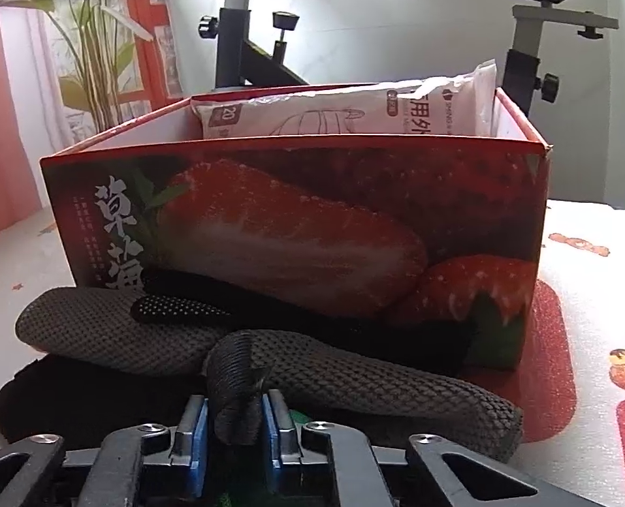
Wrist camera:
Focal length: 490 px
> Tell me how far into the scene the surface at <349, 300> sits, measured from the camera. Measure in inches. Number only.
10.3
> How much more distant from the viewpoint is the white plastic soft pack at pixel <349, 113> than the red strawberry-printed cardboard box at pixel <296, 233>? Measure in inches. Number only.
5.7
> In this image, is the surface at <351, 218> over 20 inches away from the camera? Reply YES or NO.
NO
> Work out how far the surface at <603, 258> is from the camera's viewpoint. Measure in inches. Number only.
14.3
